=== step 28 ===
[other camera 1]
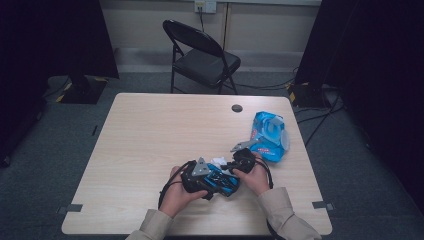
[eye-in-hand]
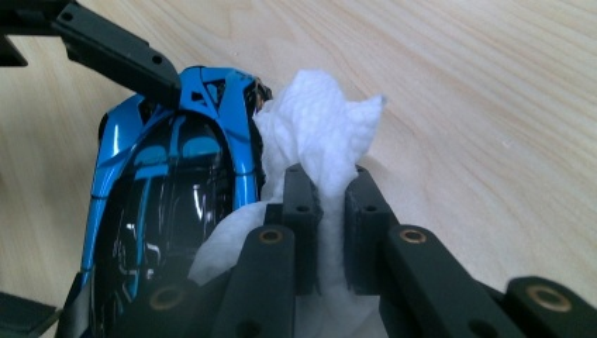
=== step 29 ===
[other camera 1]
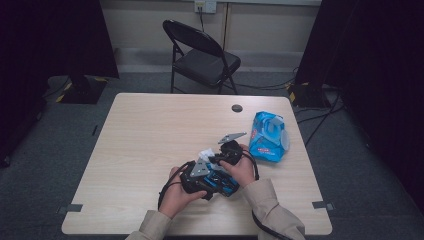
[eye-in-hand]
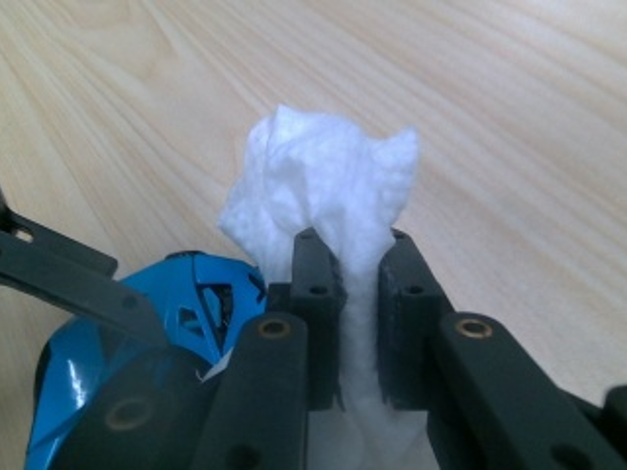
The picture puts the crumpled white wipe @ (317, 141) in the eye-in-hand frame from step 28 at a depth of 84 millimetres.
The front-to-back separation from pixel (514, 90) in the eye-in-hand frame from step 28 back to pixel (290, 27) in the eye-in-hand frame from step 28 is 41 millimetres.
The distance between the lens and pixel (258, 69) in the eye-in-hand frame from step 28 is 152 millimetres.
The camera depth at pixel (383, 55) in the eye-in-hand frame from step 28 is 140 millimetres.
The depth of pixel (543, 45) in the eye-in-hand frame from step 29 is 161 millimetres.
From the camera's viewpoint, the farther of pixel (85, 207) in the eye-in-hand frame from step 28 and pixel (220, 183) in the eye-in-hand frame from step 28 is pixel (85, 207) in the eye-in-hand frame from step 28.
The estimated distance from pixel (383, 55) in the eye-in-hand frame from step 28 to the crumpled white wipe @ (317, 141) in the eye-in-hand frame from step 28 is 79 millimetres.
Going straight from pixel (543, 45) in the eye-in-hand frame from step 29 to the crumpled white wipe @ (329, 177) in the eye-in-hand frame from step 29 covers 127 millimetres.
